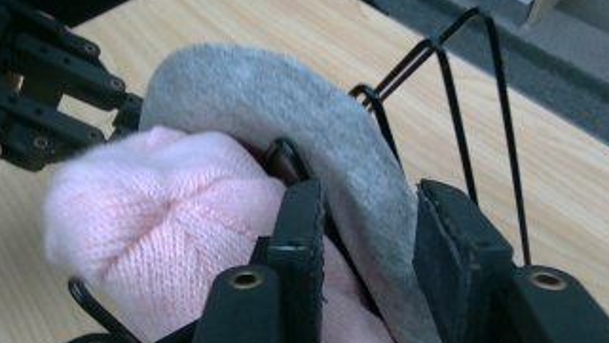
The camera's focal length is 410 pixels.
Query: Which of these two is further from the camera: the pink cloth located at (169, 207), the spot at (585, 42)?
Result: the spot at (585, 42)
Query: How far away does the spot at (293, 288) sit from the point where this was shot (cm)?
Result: 7 centimetres
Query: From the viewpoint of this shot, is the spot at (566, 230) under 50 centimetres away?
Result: yep
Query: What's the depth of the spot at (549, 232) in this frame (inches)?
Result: 11 inches
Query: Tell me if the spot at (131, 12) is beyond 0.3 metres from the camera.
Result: yep
